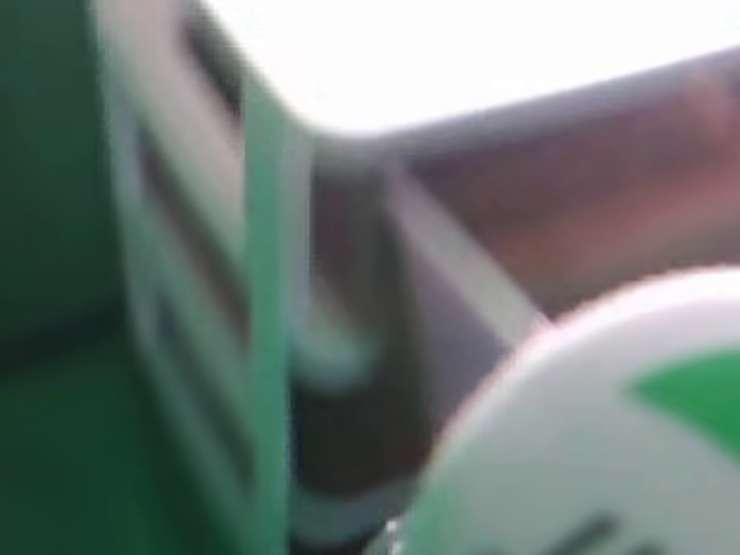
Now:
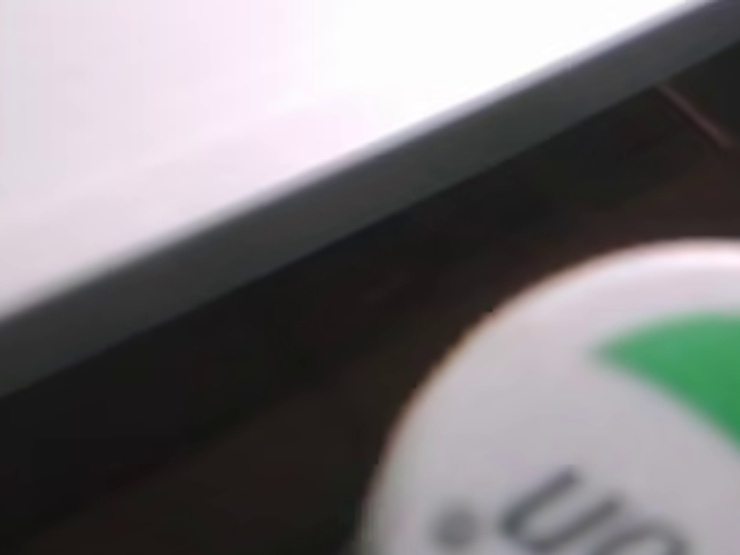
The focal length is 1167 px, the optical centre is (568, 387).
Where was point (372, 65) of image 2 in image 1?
[590, 58]
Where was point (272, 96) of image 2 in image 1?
[546, 65]
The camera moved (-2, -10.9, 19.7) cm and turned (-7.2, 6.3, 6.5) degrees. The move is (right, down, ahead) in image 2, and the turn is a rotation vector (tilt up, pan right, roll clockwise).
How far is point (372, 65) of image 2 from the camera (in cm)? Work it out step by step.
In image 1: (590, 58)
Lens distortion: small
Corrected for the turn = (590, 58) rotated by (7.2, -6.3, -6.5) degrees = (412, -102)
Parallax in y = -102 - 65 = -167 px
Pixels from centre = -102 - 387 = -489 px
Depth = (focal length · move down - pixels from centre · move ahead) / parallax = (1167 · (-10.9) - (-489) · 19.7) / (-167) = (-12720.3 - (-9633.3)) / (-167) = -3087 / (-167) = 18.5 cm
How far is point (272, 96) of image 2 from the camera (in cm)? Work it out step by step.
In image 1: (546, 65)
Lens distortion: small
Corrected for the turn = (546, 65) rotated by (7.2, -6.3, -6.5) degrees = (366, -91)
Parallax in y = -91 - 96 = -187 px
Pixels from centre = -91 - 387 = -478 px
Depth = (focal length · move down - pixels from centre · move ahead) / parallax = (1167 · (-10.9) - (-478) · 19.7) / (-187) = (-12720.3 - (-9416.6)) / (-187) = -3303.7 / (-187) = 17.7 cm
